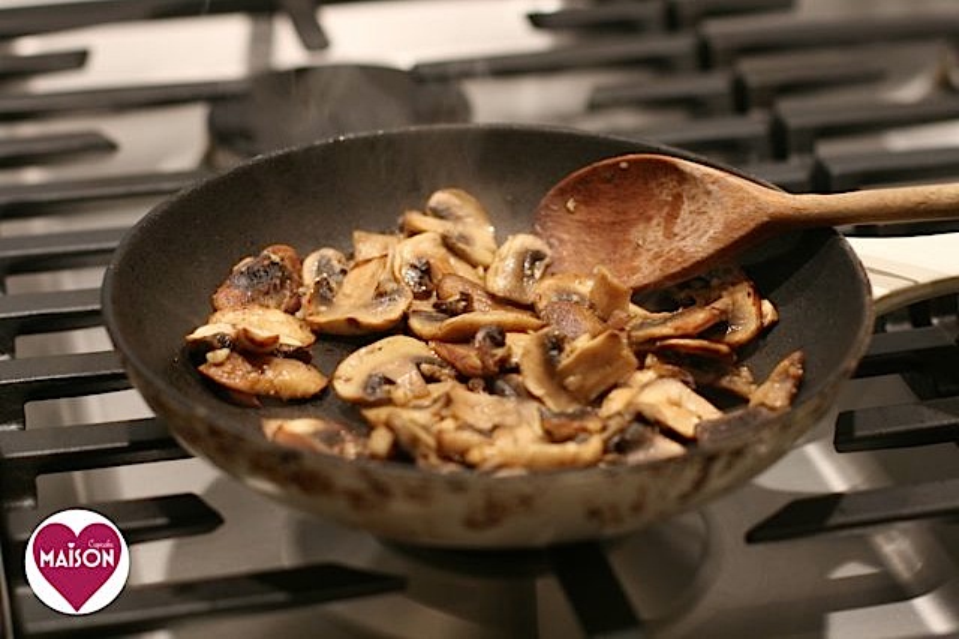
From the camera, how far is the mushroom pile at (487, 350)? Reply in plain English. About 61.6 cm from the camera.
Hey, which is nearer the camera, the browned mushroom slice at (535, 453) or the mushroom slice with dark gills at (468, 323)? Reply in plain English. The closer one is the browned mushroom slice.
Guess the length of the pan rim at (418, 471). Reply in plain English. It measures roughly 21.7 cm.
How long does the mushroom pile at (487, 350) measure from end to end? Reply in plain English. About 19.7 cm, I think.
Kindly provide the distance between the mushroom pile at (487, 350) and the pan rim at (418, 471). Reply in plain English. approx 11.7 cm
